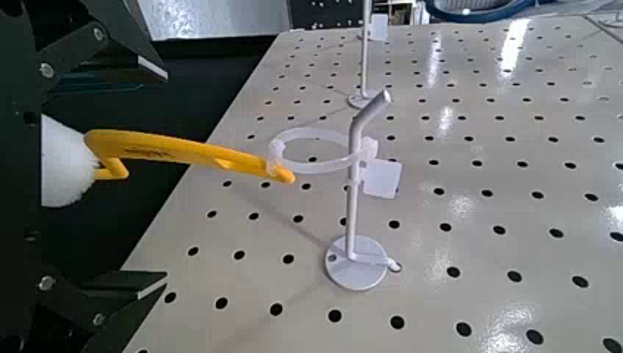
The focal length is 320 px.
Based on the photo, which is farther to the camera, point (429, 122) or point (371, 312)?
point (429, 122)

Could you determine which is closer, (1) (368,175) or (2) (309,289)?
(1) (368,175)

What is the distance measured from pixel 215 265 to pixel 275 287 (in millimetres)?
39

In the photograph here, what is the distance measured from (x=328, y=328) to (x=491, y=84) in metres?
0.271

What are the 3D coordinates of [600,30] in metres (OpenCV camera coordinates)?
(0.332, -0.172, 0.366)

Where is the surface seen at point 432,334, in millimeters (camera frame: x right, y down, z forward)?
(53, 69, 140)

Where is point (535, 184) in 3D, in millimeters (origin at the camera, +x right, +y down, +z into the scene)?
(141, 4, 199)

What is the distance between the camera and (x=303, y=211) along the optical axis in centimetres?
20.2

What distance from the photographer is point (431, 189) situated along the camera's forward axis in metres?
0.205

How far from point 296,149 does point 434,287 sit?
142mm

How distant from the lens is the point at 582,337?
5.27 inches

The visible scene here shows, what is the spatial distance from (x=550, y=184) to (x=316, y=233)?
0.150 meters

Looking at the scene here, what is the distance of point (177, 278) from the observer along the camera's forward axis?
0.570ft

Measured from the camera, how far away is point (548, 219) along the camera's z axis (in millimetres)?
179

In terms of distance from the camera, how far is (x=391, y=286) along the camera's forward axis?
0.520 ft

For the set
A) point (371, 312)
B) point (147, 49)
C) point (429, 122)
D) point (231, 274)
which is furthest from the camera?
point (429, 122)

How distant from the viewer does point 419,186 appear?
0.208 metres

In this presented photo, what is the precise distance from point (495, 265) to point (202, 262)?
0.516ft

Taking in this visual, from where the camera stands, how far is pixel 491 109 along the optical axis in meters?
0.266

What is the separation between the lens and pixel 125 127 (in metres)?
0.338

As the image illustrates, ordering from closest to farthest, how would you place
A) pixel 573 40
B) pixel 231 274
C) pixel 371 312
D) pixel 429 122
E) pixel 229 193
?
pixel 371 312
pixel 231 274
pixel 229 193
pixel 429 122
pixel 573 40

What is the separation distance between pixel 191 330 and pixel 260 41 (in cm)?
42.5
